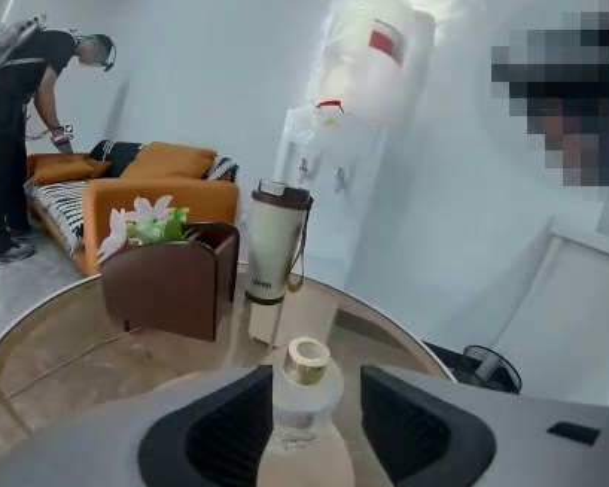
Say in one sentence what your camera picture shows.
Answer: The picture shows a gripper over a round table with a tumbler and a flower holder on it, in a room where a person is bending over a sofa.
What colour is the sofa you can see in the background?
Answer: Orange
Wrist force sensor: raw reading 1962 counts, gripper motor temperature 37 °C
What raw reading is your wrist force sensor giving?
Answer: My wrist force sensor is reading 1962 counts.
Report the depth value at the point at pixel (276,253).
Answer: 0.329 m.
is the camera less than 0.99 m away from the point at (326,84)
Answer: Yep.
Say whether the point at (524,267) is located less than 0.4 m from the camera that shot this.
Answer: Nope.
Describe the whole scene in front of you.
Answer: A round glass-topped table holds a pale tumbler with a dark lid and a brown holder with artificial-looking flowers, with a small roll of tape near the black gripper fingers. Behind it, a person in dark clothes leans over an orange sofa with patterned covers. A white water dispenser with a large bottle on top stands against a pale wall.
